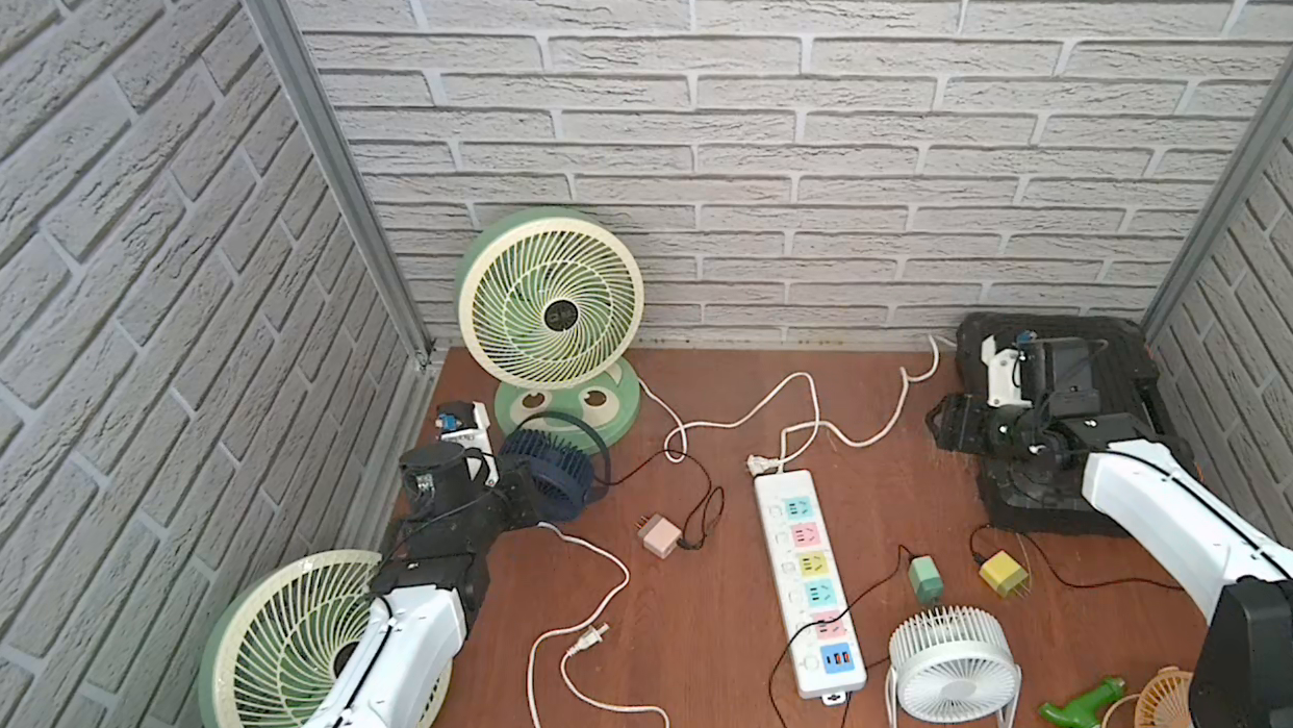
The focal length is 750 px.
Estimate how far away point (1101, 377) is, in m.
1.101
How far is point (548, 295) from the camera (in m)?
0.918
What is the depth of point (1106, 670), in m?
0.896
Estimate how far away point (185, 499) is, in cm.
75.5
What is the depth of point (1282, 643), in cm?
46.2
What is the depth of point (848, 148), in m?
0.999
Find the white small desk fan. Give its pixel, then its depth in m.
(949, 664), 0.772 m
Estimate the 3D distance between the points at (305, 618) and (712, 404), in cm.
60.3
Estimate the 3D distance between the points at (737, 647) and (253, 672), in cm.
50.0
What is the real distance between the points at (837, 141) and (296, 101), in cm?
66.7
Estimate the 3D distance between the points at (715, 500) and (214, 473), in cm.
57.8
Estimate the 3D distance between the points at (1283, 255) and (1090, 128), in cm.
28.7
